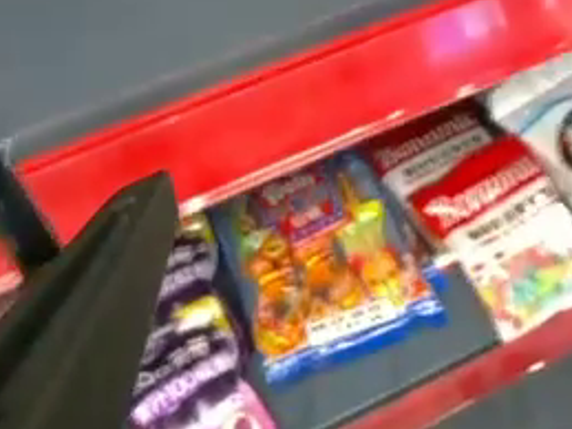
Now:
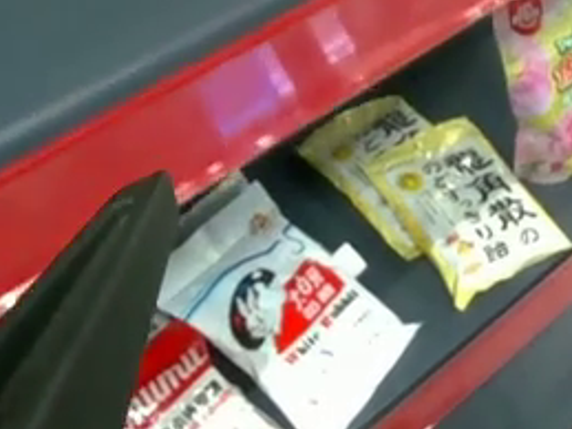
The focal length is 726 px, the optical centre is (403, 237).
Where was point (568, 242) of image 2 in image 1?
out of view
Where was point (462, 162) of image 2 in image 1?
out of view
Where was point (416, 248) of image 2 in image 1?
out of view
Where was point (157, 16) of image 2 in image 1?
out of view
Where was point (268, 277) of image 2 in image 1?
out of view
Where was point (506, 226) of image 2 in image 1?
out of view
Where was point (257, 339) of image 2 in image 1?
out of view
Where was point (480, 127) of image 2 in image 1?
out of view
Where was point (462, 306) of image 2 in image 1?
out of view
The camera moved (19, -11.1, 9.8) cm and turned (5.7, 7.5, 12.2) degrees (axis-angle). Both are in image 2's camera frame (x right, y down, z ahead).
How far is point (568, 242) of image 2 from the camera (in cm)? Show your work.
Same point in image 1: out of view, so can't triangulate
Depth ≈ 70.2 cm
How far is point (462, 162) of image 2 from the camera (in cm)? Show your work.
Same point in image 1: out of view, so can't triangulate
Depth ≈ 74.2 cm
